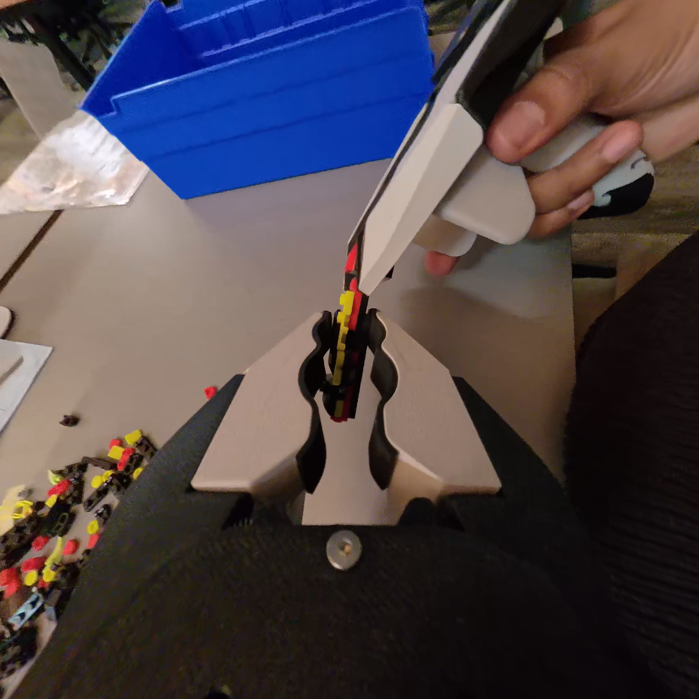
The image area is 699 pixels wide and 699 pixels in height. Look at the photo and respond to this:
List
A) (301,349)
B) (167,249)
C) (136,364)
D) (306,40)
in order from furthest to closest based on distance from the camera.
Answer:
(167,249) > (136,364) > (306,40) > (301,349)

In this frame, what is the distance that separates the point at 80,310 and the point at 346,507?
33.0 centimetres

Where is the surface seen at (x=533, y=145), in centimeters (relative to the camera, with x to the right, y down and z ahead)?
(6.5, -7.3, 10.4)

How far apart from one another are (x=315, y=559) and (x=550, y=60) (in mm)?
163

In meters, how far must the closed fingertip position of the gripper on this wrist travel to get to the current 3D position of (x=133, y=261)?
0.294

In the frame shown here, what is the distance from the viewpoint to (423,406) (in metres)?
0.084

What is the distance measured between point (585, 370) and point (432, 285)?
10.8 cm

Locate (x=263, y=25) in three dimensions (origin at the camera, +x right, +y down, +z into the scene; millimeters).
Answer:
(-99, -375, 340)

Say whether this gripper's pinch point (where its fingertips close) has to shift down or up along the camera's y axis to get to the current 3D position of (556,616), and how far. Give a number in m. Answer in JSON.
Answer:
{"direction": "down", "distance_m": 0.054}

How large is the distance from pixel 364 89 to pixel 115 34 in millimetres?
4631

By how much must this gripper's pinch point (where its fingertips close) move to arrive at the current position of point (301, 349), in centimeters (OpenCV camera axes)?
(-1.7, 1.4, -4.5)

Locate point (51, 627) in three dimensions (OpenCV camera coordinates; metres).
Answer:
(-0.183, 0.172, 0.181)

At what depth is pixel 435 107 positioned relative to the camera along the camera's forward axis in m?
0.108

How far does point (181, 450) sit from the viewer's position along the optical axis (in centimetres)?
7.1

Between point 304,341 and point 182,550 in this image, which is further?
point 304,341

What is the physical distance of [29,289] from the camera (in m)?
0.337

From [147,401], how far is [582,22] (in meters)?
0.331

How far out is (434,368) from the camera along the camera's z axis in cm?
9.9

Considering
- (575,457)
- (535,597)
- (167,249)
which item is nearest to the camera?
(535,597)

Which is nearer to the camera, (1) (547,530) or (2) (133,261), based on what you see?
(1) (547,530)

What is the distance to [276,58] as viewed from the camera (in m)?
0.211

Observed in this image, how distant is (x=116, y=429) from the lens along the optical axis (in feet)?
0.759

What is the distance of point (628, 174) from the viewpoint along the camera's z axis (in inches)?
5.65

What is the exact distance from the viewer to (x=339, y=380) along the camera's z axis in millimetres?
127

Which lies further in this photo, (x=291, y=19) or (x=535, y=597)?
(x=291, y=19)

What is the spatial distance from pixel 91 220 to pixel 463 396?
0.487 meters

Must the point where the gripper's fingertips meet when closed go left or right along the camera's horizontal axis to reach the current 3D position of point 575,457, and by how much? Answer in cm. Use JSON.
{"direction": "right", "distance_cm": 11.3}
